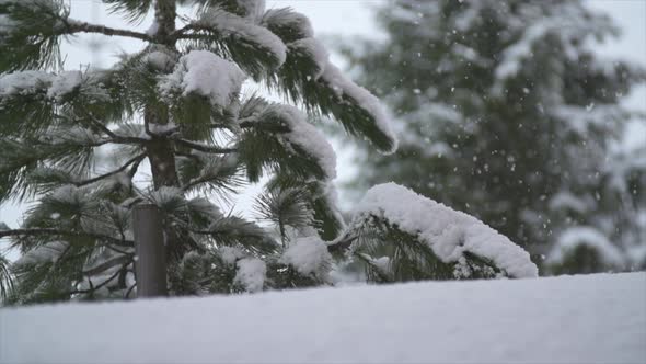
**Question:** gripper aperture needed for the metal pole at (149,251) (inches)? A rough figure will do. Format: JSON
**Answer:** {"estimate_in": 3}

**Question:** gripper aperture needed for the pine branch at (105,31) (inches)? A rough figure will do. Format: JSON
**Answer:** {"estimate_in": 1}

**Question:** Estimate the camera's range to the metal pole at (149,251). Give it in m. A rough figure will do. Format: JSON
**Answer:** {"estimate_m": 2.54}

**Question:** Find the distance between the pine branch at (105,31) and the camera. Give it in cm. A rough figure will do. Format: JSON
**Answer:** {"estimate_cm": 307}

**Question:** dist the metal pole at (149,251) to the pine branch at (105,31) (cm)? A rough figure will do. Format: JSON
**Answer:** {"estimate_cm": 88}

